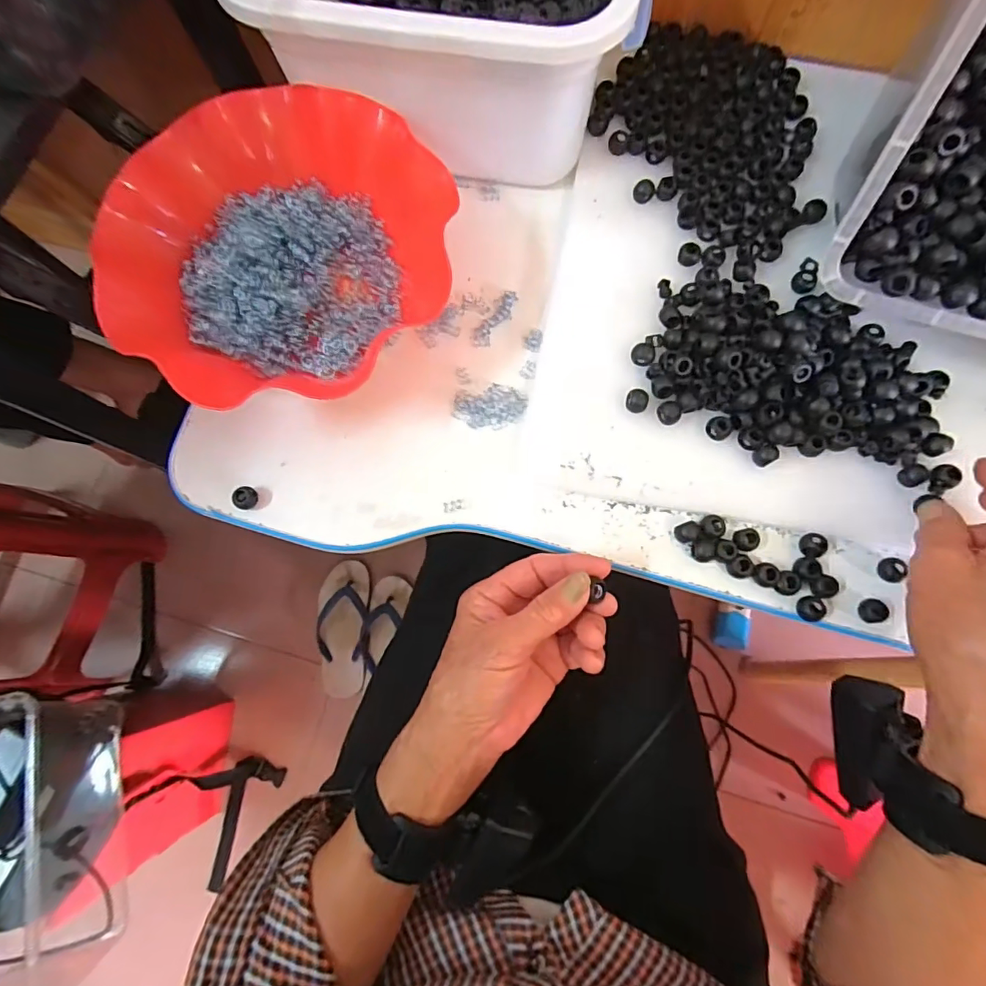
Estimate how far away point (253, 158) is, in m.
0.317
